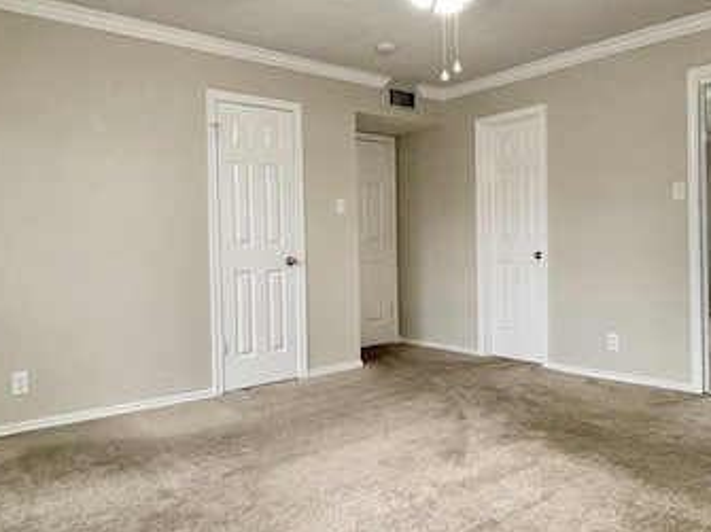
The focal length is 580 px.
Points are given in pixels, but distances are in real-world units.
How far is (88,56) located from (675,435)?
4.25m

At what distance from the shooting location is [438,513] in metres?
2.43

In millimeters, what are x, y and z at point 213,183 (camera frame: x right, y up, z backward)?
(-1024, 633, -4380)

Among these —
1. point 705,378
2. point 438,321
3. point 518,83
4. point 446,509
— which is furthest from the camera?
point 438,321

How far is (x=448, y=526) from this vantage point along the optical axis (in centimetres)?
232

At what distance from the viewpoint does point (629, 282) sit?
4.25 m

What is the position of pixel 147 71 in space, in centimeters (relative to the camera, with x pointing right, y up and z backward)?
(-141, 137, -407)

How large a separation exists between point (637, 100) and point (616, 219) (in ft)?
2.99

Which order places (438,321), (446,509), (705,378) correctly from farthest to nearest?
(438,321)
(705,378)
(446,509)

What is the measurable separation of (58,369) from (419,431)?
7.36ft

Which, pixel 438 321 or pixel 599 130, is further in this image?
pixel 438 321

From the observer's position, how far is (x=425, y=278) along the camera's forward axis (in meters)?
6.07

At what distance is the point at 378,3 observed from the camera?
3.48 m

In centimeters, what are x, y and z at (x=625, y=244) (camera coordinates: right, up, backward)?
(207, 17, -425)

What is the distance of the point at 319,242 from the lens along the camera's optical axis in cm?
495

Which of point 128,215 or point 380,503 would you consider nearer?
point 380,503

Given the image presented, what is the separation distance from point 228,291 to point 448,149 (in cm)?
261

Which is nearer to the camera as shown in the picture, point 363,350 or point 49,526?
point 49,526

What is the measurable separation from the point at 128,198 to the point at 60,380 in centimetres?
120

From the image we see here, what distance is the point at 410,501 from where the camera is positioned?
2.56 meters

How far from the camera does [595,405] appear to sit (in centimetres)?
379

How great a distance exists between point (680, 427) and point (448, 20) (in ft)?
9.57

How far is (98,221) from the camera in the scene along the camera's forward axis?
155 inches
